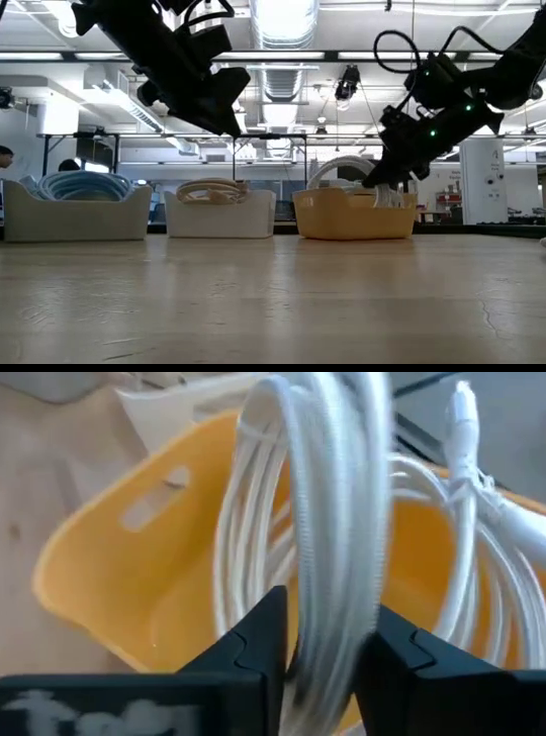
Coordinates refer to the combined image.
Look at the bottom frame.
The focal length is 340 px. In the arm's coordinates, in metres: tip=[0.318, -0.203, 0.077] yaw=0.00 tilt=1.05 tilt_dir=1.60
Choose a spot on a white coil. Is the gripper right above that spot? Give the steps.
White coil: pixel (338, 595)
Going straight down, the gripper lands at: (320, 605)
Error right in the image: about 0.001 m
Error up in the image: about -0.017 m (measured parallel to the ground, though from here the point appears above the landing spot)
Image right, in the arm's axes = (cos(yaw), sin(yaw)) = (cos(0.00), sin(0.00)) = (1.000, 0.000)
Image up, in the arm's axes = (-sin(yaw), cos(yaw)) = (0.000, 1.000)
Move = error right * image right + error up * image up = 0.001 * (1.000, 0.000) + (-0.017) * (0.000, 1.000) = (0.001, -0.017) m
Goal = tip + move = (0.318, -0.203) + (0.001, -0.017) = (0.319, -0.220) m
Distance to move = sqrt(0.001^2 + (-0.017)^2) = 0.017 m
Lined up (within 0.02 m)? 0.017 < 0.02, so yes
